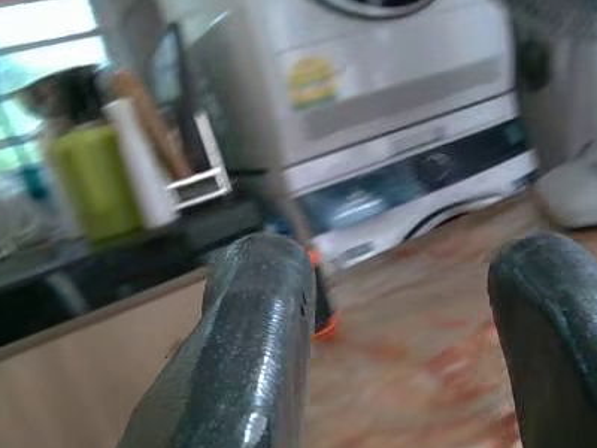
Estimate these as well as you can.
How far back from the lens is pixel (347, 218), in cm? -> It's roughly 109.2 centimetres from the lens.
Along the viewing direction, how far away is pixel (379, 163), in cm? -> Approximately 113.1 centimetres.
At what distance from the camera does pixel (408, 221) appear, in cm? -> It's about 111.2 centimetres away.
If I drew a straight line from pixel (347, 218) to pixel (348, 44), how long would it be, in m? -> 0.306 metres or so.
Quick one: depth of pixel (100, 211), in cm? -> Around 115.1 centimetres.
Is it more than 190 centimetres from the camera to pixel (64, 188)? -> No
